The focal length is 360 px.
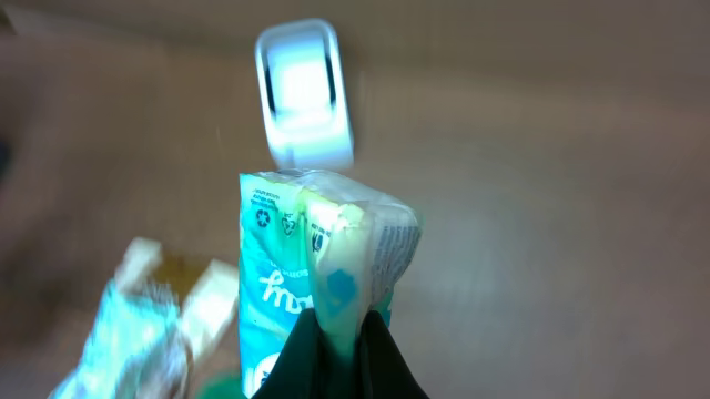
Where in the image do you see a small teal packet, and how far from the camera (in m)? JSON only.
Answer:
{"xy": [291, 276], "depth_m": 0.103}

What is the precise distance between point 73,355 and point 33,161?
29.5cm

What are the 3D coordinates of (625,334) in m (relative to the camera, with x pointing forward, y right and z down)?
(0.330, 0.253, 0.127)

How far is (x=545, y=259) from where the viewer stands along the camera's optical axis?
1.192ft

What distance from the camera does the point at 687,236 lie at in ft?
1.147

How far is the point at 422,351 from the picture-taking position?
35.3cm

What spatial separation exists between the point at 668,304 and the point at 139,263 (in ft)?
1.845

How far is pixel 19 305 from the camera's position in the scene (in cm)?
44.2

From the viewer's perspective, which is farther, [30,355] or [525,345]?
[30,355]

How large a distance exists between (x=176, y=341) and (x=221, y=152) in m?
0.233

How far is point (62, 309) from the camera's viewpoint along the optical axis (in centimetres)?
43.1

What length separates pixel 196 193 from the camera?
17.92 inches

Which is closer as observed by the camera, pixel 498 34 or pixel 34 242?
pixel 498 34

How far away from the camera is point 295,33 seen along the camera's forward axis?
0.400 meters

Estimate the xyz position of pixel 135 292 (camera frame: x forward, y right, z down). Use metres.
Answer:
(0.401, -0.242, 0.106)

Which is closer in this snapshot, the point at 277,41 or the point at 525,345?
the point at 525,345

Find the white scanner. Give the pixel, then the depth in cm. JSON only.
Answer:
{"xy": [304, 94], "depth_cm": 38.8}

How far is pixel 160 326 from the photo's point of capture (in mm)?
355

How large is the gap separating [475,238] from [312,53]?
0.872 ft
